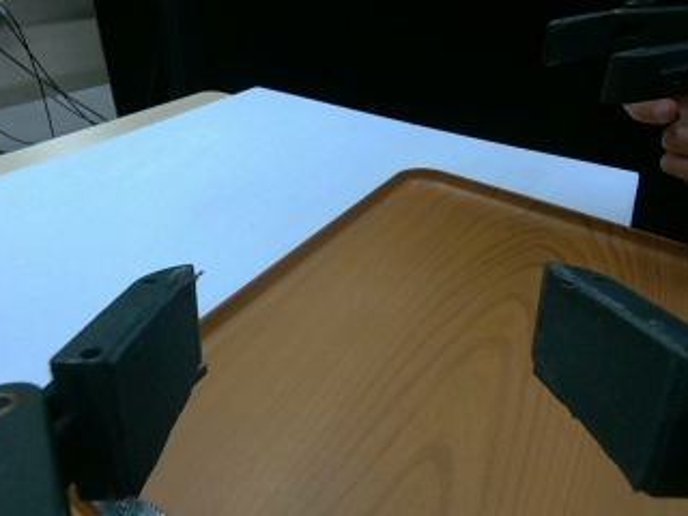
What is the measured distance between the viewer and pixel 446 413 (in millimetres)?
232

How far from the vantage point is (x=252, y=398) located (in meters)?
0.229

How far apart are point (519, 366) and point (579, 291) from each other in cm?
19.2

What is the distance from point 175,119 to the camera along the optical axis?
557 millimetres

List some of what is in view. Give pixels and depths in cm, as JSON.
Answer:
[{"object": "bare tray", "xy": [478, 280], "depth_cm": 32.3}]

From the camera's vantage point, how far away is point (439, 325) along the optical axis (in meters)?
0.284

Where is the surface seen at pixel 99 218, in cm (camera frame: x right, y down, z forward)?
(-19.3, -3.2, 36.1)

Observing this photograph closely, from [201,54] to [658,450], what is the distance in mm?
1305

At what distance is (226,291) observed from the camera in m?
0.300

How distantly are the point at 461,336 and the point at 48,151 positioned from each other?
45.7 cm

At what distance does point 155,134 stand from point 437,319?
0.389 m

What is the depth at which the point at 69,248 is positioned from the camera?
12.85 inches

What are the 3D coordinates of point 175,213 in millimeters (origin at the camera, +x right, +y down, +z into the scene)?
(-138, -36, 375)

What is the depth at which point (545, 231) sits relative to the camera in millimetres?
384

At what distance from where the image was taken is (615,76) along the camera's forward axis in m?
0.222

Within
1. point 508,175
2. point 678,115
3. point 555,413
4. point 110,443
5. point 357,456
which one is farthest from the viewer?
point 508,175

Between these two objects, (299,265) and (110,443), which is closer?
(110,443)

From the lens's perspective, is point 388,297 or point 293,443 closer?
point 293,443
